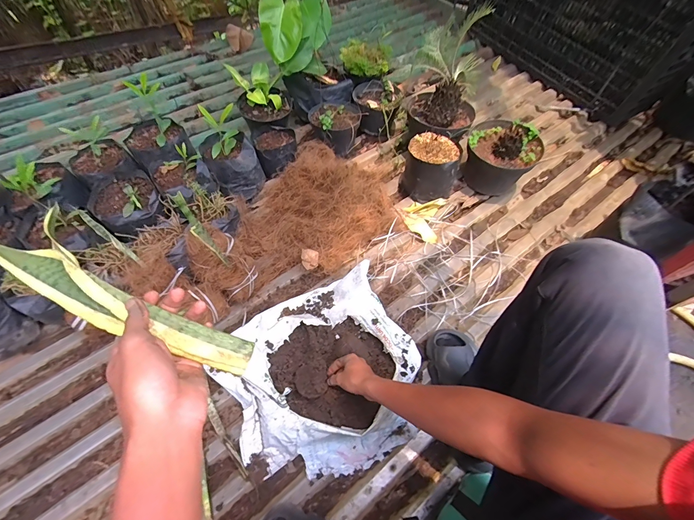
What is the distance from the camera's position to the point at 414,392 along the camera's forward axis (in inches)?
18.57

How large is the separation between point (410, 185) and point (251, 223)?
18.82 inches

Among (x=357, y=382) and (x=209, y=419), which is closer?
(x=357, y=382)

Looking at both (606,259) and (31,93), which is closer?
(606,259)

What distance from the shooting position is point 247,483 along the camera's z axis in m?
0.612

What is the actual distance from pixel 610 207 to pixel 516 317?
0.862 metres

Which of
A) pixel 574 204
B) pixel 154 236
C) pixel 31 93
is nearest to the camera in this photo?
pixel 154 236

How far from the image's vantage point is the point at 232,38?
55.05 inches

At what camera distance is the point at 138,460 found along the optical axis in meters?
0.214

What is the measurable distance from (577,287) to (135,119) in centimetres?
139.2

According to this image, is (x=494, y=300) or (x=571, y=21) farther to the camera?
(x=571, y=21)

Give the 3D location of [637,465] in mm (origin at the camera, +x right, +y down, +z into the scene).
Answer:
(224, 159, 244)

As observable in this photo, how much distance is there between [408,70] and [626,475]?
2.909 feet

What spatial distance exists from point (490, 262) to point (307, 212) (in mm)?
526

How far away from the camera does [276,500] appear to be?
0.608 meters

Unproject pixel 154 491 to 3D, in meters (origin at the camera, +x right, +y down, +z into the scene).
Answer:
(-0.129, 0.155, 0.212)

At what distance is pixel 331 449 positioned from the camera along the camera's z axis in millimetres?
637

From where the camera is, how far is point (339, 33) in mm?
1516

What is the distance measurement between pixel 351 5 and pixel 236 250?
1.579m

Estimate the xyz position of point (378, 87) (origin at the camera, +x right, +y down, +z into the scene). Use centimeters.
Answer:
(11.0, -60.2, 110.3)

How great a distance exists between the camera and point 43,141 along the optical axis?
1.061m

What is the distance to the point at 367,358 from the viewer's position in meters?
0.693

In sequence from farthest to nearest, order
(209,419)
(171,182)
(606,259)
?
(171,182) > (209,419) > (606,259)
